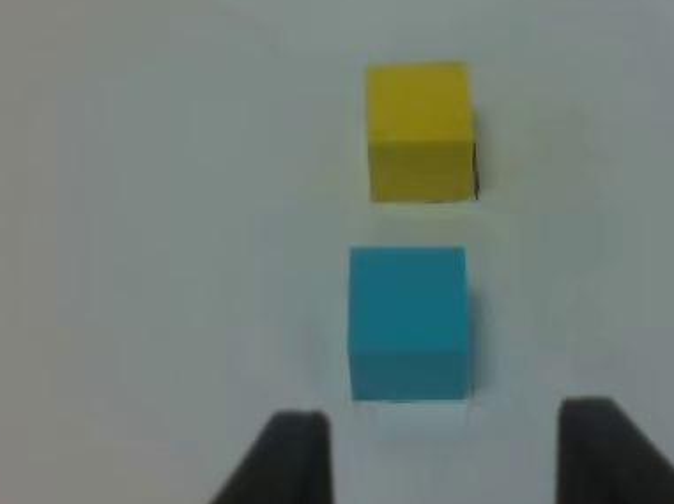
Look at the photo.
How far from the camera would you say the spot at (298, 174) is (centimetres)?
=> 45.1 centimetres
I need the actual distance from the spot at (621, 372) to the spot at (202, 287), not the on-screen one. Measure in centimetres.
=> 16.2 centimetres
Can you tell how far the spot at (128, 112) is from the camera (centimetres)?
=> 47.4 centimetres
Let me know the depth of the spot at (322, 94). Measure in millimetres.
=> 475 millimetres
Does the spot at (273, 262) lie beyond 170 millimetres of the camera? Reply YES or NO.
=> YES
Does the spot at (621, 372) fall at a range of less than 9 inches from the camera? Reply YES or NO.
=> NO
